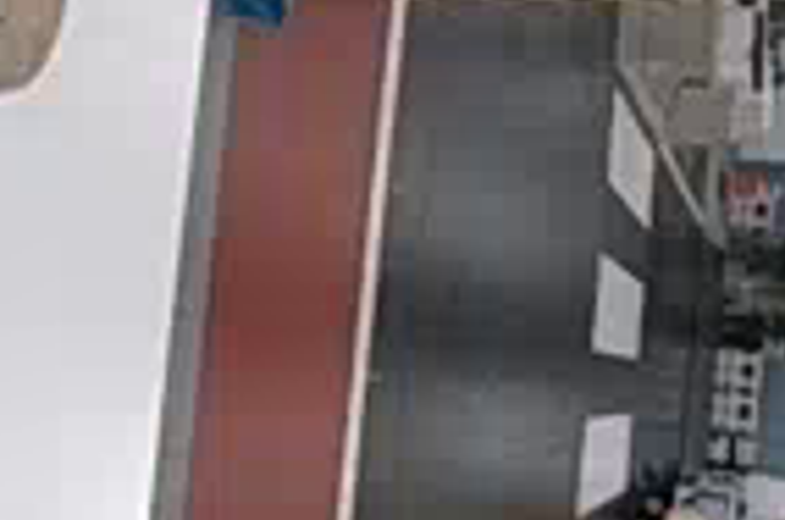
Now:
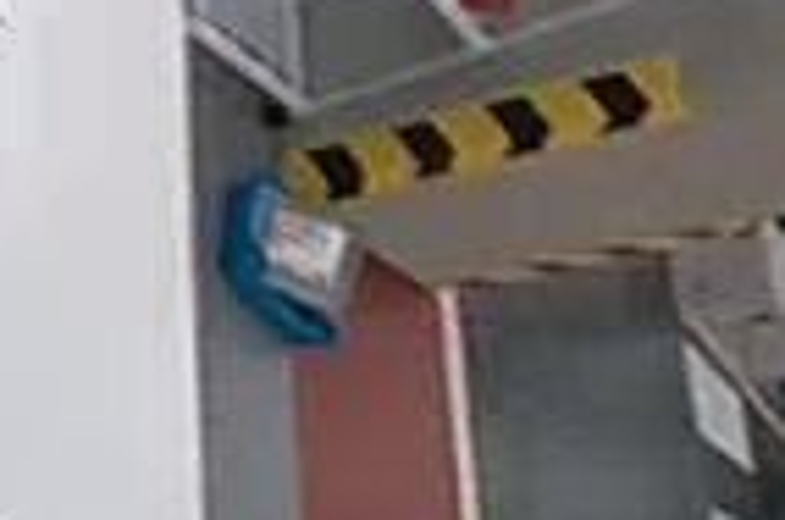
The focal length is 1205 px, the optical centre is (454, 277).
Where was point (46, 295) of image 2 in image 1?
out of view
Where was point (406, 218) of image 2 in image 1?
out of view
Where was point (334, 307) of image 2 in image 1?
out of view
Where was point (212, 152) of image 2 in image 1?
out of view
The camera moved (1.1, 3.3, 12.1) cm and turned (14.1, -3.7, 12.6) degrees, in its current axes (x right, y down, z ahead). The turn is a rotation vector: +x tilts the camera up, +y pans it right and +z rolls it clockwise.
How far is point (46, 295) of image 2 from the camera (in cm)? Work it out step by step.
Same point in image 1: out of view, so can't triangulate
Estimated depth ≈ 38.5 cm
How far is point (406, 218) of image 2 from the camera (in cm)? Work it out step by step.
Same point in image 1: out of view, so can't triangulate
Estimated depth ≈ 257.8 cm
